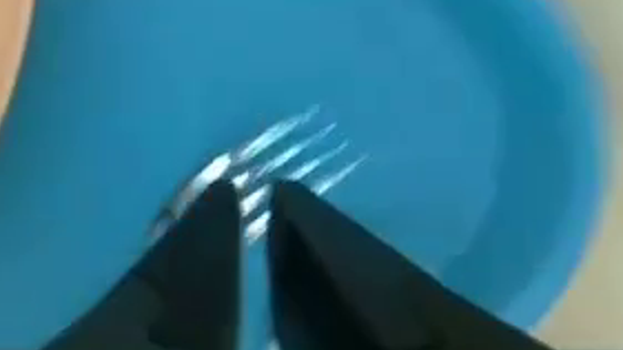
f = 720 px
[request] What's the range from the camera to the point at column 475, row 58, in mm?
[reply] Roughly 224 mm
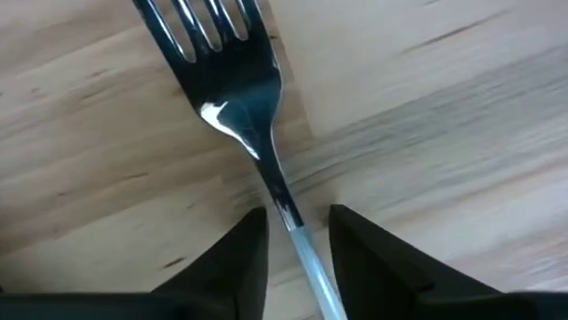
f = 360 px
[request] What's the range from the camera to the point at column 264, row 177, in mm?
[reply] Roughly 103 mm
